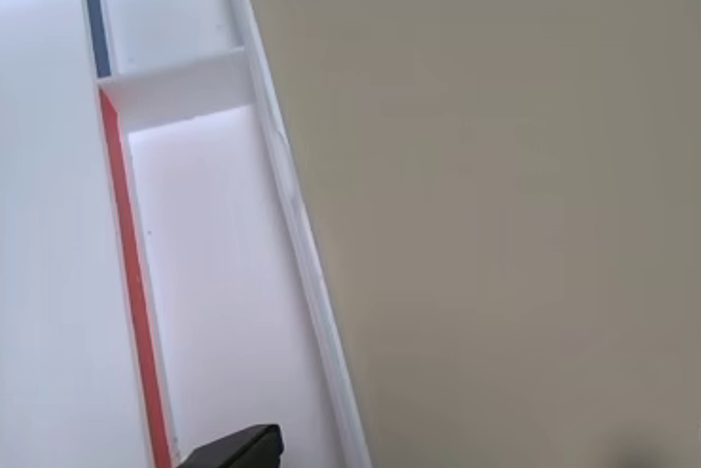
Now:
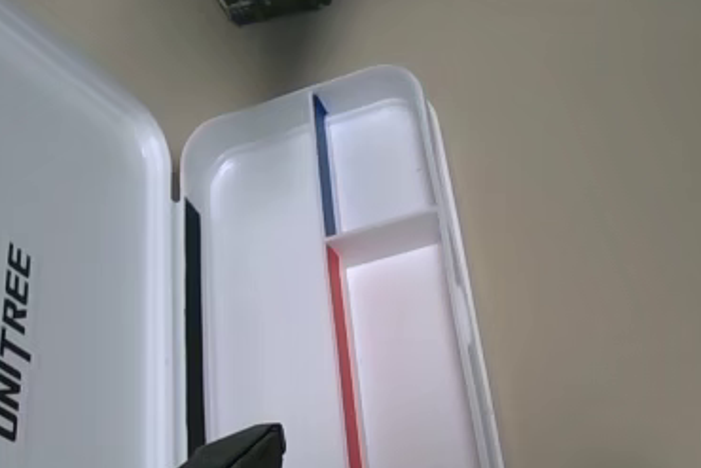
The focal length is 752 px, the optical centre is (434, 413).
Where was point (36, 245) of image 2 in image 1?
out of view
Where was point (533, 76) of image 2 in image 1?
out of view
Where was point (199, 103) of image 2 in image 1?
out of view
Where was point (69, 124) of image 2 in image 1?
out of view
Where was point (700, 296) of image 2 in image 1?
out of view
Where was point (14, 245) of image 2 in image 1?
out of view
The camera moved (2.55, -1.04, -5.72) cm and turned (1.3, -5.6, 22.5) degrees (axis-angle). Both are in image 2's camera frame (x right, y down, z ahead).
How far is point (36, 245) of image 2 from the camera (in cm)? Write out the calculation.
In image 1: out of view, so can't triangulate
Estimated depth ≈ 19.8 cm
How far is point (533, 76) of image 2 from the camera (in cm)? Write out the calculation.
In image 1: out of view, so can't triangulate
Estimated depth ≈ 24.7 cm
